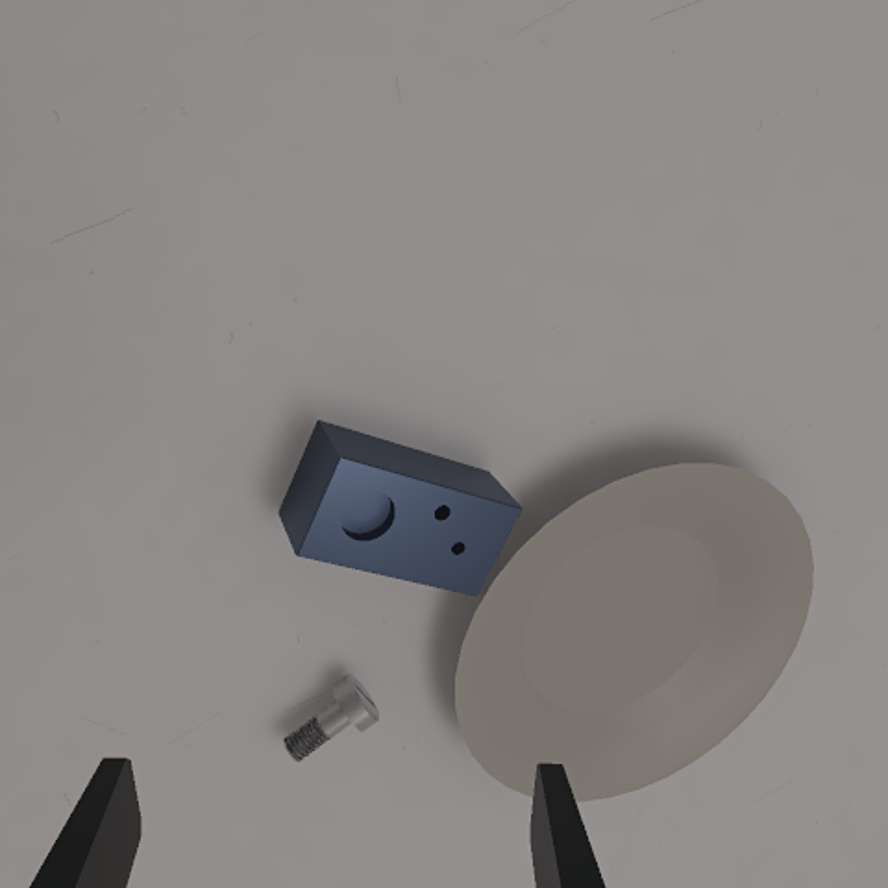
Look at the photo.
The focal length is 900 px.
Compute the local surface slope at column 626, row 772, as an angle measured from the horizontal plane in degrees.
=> 27°
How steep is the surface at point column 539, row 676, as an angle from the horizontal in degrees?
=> 1°
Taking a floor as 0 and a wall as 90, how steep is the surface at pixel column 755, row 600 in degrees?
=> 27°
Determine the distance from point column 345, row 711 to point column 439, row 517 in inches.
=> 4 inches
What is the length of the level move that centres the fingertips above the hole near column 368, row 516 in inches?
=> 3 inches
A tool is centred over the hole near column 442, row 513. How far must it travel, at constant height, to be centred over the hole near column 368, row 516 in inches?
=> 1 inch
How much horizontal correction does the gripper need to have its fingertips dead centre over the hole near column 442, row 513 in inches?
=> 4 inches
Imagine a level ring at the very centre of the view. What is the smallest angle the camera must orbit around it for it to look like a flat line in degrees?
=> 57°
